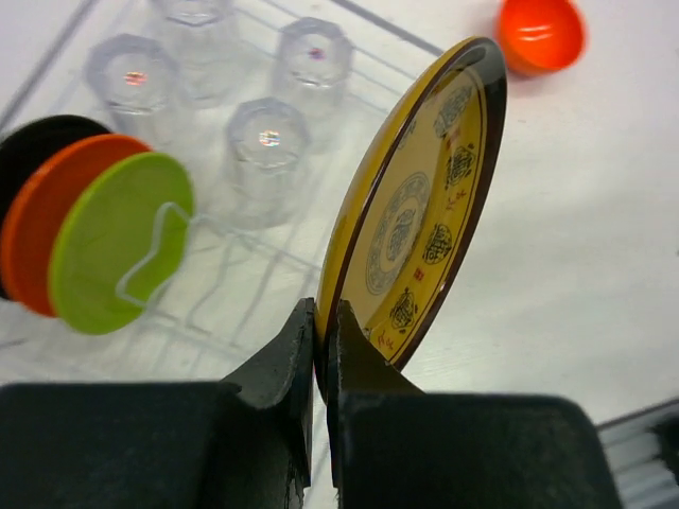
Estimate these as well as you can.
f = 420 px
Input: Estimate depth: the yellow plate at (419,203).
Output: ~7.8 in.
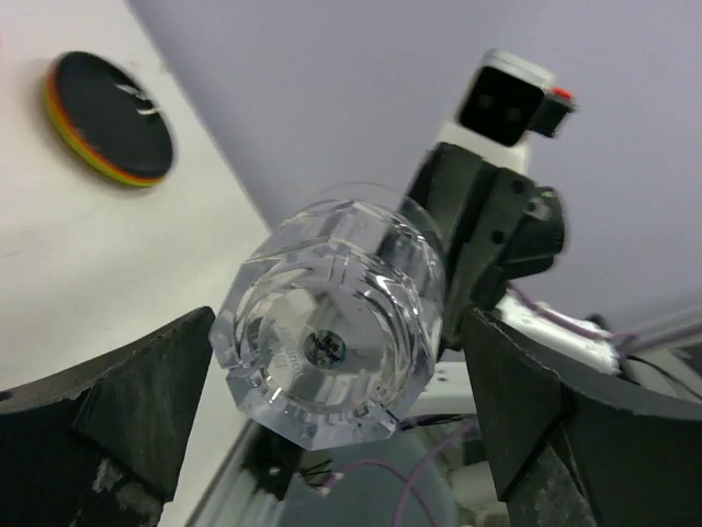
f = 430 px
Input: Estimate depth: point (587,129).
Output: ~24.2 in.
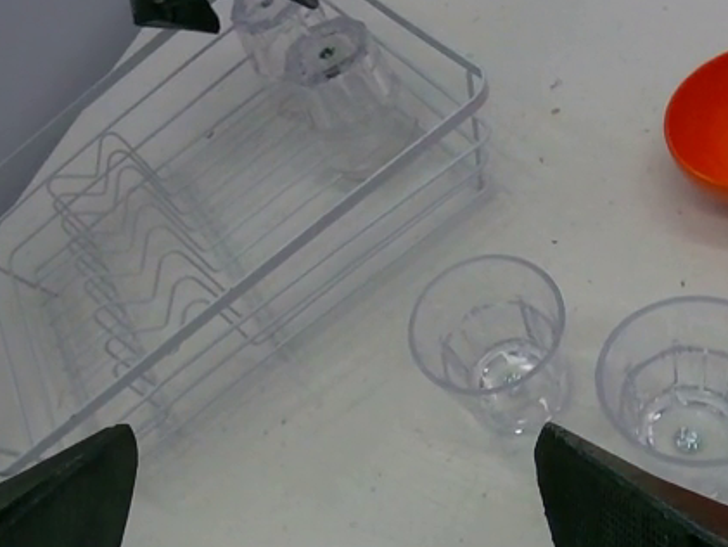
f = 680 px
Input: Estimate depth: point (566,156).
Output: ~19.9 in.
